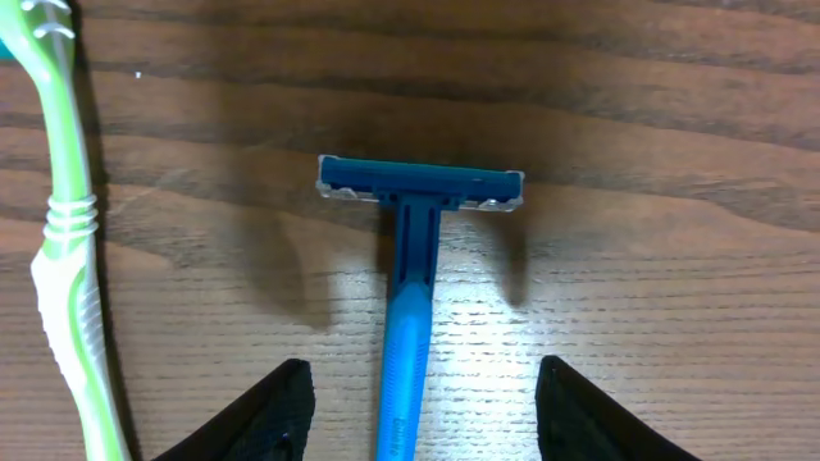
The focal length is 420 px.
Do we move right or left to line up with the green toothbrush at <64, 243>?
left
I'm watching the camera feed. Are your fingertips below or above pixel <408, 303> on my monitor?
below
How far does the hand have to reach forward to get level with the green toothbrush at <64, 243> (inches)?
0.3
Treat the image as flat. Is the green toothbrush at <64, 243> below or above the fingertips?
above
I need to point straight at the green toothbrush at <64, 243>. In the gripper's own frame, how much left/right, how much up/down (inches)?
left by 3.0 and up by 1.2
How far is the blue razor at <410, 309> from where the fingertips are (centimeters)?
1.9
